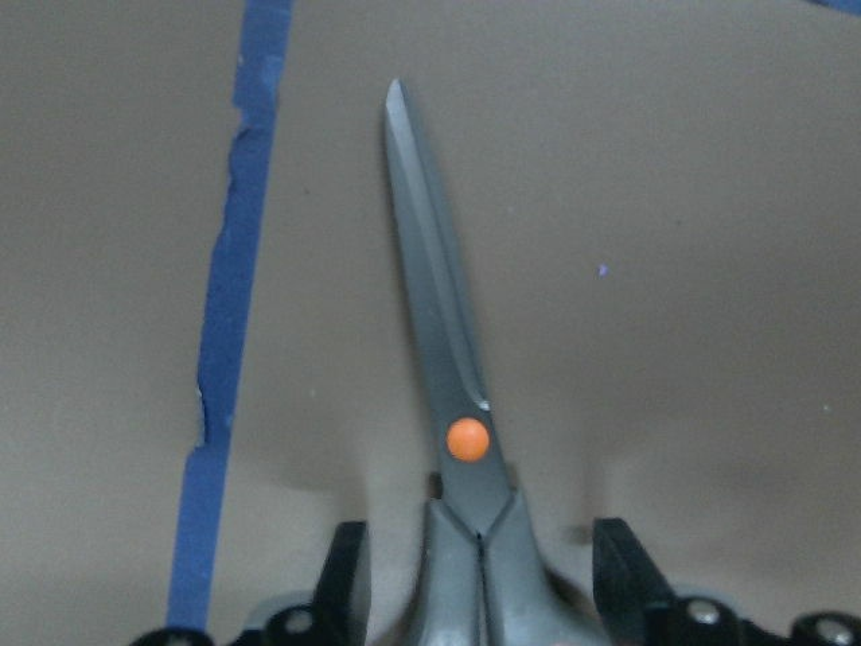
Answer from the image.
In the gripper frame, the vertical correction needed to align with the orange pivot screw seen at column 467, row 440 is 33 mm up.
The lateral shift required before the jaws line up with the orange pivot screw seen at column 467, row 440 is 4 mm left.
